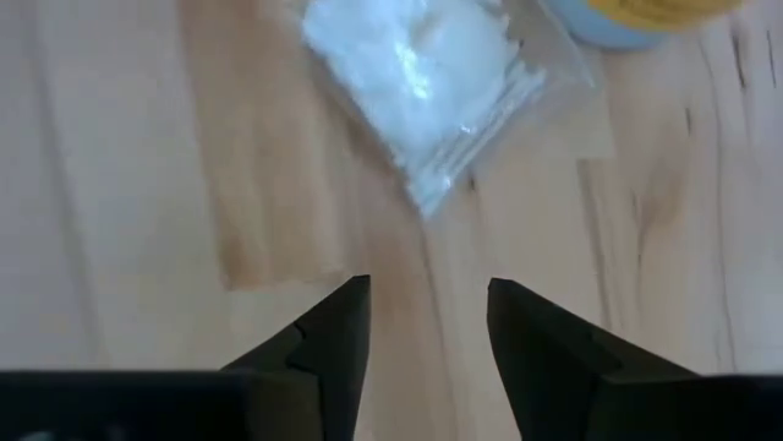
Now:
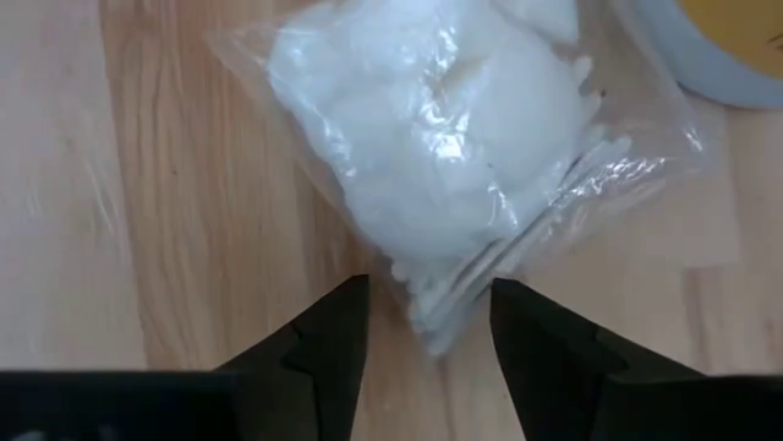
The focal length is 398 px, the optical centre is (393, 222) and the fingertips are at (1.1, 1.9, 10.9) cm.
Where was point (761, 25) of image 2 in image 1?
out of view
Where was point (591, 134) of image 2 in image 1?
[515, 67]
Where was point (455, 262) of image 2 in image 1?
[436, 151]
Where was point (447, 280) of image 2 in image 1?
[432, 164]
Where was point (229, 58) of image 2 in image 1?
[277, 18]
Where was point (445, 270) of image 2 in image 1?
[430, 155]
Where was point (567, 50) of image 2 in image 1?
[495, 9]
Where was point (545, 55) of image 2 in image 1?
[480, 13]
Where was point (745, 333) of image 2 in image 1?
[619, 205]
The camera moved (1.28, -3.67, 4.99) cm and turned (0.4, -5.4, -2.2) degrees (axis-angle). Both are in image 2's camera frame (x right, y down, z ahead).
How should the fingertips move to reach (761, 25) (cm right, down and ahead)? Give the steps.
In image 1: out of view, so can't triangulate
Depth by eye ≈ 8.9 cm
Right of the camera = (x - centre x) * depth / focal length = (761 - 393) * 8.9 / 398 = 8.2 cm
Down from the camera = (y - centre y) * depth / focal length = (25 - 222) * 8.9 / 398 = -4.4 cm
From the fingertips = (right, down, depth) - fingertips = (8.2, -4.4, 8.9) - (1.1, 1.9, 10.9) = (7.1, -6.3, -2.0) cm
Between the fingers? no
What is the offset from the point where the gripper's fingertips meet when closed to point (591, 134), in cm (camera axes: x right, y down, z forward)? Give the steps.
In image 1: (515, 67)
Lens distortion: small
Corrected for the turn = (515, 67) rotated by (-0.4, 5.4, 2.2) degrees = (563, 71)
Shift in y = 71 - 134 = -63 px
Pixels from centre = 71 - 222 = -151 px
Depth = (focal length * move down - pixels from centre * move ahead) / shift = (398 * (-3.67) - (-151) * 4.99) / (-63) = (-1460.66 - (-753.49)) / (-63) = -707.17 / (-63) = 11.2 cm
Right of the camera = (x - centre x) * depth / focal length = (591 - 393) * 11.2 / 398 = 5.6 cm
Down from the camera = (y - centre y) * depth / focal length = (134 - 222) * 11.2 / 398 = -2.5 cm
From the fingertips = (right, down, depth) - fingertips = (5.6, -2.5, 11.2) - (1.1, 1.9, 10.9) = (4.5, -4.4, 0.3) cm
Between the fingers? no
